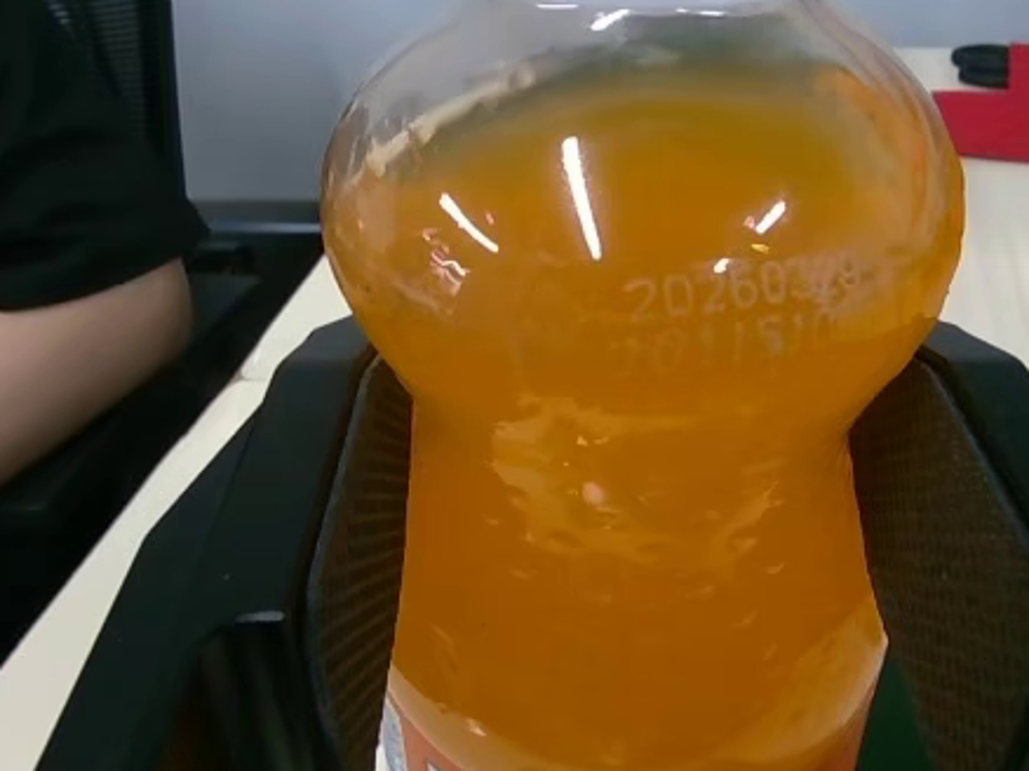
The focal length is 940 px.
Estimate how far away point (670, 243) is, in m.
0.068
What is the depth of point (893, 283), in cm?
7.2
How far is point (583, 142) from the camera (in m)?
0.069
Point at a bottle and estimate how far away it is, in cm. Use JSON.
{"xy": [640, 367], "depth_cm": 7.0}
